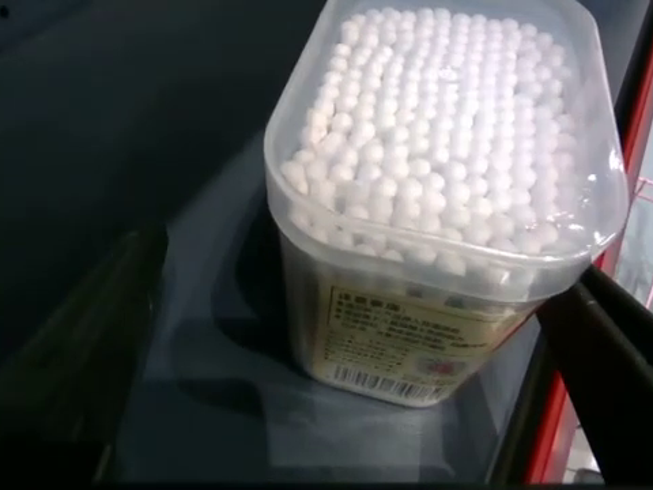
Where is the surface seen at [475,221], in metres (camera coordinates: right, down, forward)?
(0.028, -0.004, 0.085)

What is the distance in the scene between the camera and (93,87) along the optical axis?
224 millimetres

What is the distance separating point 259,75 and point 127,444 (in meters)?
0.182

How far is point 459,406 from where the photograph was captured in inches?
5.72

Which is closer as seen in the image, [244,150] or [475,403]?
[475,403]

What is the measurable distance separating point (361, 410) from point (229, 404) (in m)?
0.042

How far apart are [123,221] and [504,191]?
0.150m

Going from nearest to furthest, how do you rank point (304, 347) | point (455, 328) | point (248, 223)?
point (455, 328) < point (304, 347) < point (248, 223)

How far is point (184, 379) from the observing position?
5.66 inches

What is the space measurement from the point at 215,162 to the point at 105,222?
0.053m

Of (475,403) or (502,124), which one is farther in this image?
(475,403)

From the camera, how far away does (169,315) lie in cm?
15.6

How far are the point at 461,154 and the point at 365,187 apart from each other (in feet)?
0.078

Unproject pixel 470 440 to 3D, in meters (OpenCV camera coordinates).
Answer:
(0.044, 0.061, 0.140)

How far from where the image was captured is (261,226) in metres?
0.179

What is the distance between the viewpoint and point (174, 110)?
21.7 centimetres

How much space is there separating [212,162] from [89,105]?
0.076 metres

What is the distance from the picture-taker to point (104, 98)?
0.220 meters

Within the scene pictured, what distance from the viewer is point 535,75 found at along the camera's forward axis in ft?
0.361

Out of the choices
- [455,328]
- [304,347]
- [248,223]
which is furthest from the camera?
[248,223]

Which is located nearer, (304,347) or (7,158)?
(304,347)

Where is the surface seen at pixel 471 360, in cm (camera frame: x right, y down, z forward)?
(3.4, 2.7, 10.7)

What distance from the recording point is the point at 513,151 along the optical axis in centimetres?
9.7
